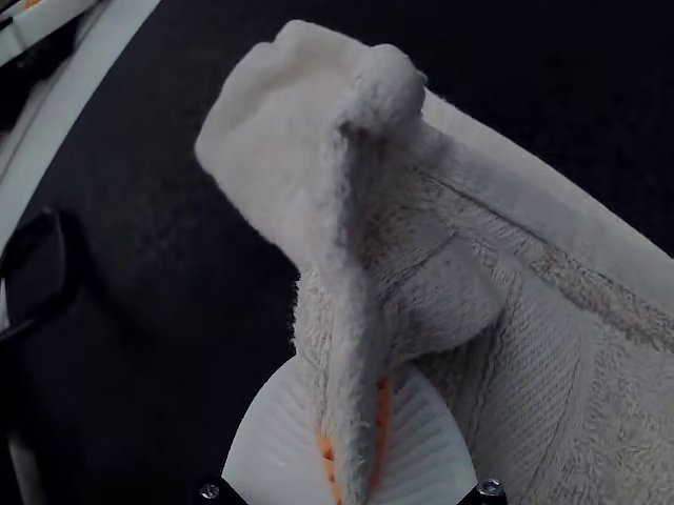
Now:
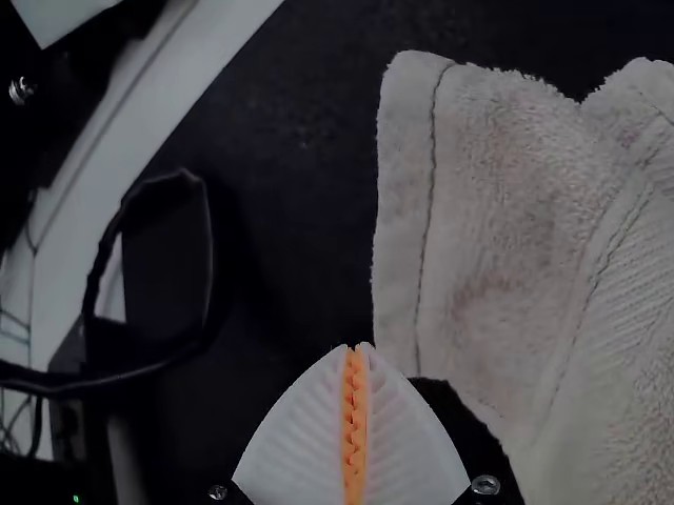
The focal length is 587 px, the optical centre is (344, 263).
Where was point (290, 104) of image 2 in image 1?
[110, 143]
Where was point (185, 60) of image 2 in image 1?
[43, 137]
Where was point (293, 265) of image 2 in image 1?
[115, 247]
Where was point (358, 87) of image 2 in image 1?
[151, 117]
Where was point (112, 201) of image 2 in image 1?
out of view
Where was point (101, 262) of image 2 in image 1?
out of view
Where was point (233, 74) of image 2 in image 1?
[74, 134]
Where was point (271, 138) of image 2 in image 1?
[99, 169]
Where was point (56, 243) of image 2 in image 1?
out of view
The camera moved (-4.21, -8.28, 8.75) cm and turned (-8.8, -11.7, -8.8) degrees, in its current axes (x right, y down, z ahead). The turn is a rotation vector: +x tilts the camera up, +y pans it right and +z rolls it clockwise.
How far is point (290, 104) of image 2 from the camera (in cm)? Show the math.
In image 1: (110, 143)
Lens distortion: too large to triangulate
Estimated depth ≈ 31.3 cm
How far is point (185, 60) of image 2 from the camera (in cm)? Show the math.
In image 1: (43, 137)
Lens distortion: too large to triangulate
Estimated depth ≈ 49.6 cm
